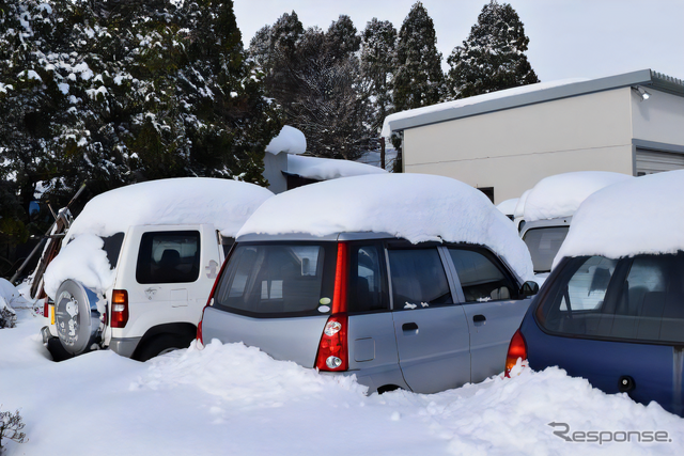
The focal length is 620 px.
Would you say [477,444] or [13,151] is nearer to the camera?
[477,444]

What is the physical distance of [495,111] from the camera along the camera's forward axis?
20.3 meters

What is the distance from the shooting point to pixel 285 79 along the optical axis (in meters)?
49.3

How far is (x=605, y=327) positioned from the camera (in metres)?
3.37

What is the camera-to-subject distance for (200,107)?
57.1ft

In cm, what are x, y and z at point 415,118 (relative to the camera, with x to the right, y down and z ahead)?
(268, -403, 2262)

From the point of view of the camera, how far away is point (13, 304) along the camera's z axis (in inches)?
451

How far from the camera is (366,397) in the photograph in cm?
420

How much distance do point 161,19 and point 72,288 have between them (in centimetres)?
1182

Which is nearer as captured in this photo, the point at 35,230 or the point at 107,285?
the point at 107,285

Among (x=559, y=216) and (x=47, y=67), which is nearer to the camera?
(x=559, y=216)

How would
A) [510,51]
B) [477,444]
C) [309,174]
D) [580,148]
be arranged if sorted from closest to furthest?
[477,444] → [580,148] → [309,174] → [510,51]

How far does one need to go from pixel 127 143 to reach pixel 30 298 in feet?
13.1

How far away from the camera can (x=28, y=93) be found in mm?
13336

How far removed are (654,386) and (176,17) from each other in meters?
17.0

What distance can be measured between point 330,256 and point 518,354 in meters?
1.48

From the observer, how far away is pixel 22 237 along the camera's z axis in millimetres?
13672

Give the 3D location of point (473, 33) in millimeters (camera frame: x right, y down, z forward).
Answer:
(10124, -14920, 47438)

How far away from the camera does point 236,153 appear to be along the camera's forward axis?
19391mm

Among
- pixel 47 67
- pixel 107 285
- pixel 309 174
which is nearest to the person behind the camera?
pixel 107 285

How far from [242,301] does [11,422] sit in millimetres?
1796

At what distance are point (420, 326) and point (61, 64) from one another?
12.0m

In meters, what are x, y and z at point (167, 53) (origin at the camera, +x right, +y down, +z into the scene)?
(-4.16, -4.15, 14.73)
